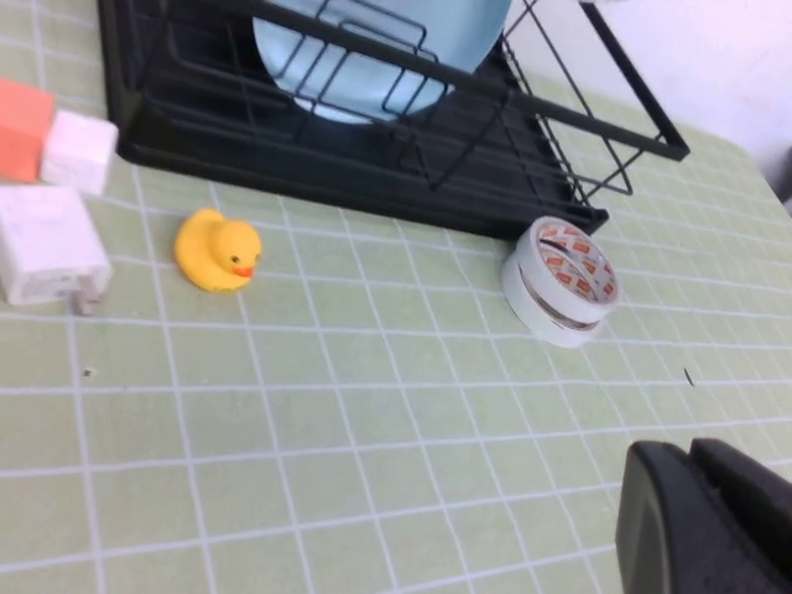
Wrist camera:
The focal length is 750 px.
Not the length, the width: how wide is the yellow rubber duck? A rough figure will do. Don't use digits. Answer: Five centimetres
How far does the rack near column 490, row 151 sit from the tape roll near column 567, row 269? A rough figure will do. Don't use digits. Answer: Twelve centimetres
Work out whether the yellow rubber duck or the rack is the more distant one. Answer: The rack
